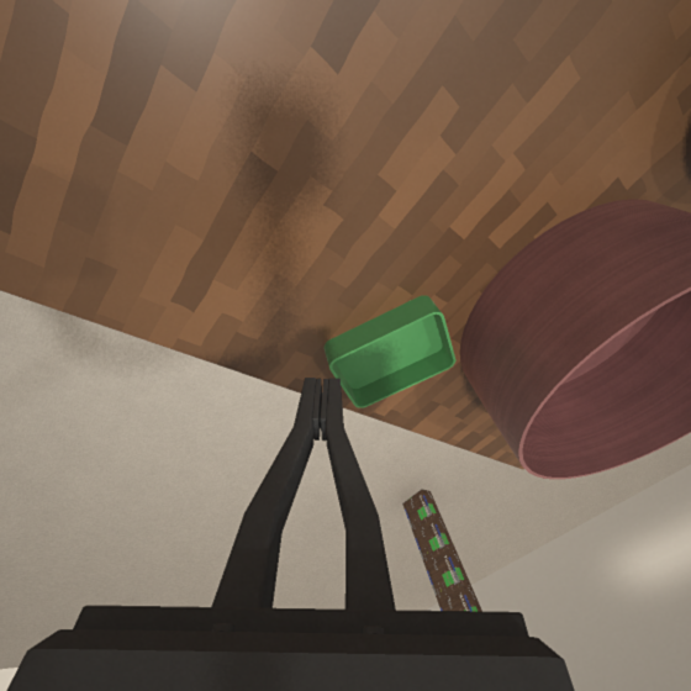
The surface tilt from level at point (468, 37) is 0°.
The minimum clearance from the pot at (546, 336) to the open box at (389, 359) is 1.2 cm.
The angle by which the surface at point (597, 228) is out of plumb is 3°.
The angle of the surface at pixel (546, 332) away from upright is 2°.
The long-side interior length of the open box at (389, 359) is 6.9 cm.
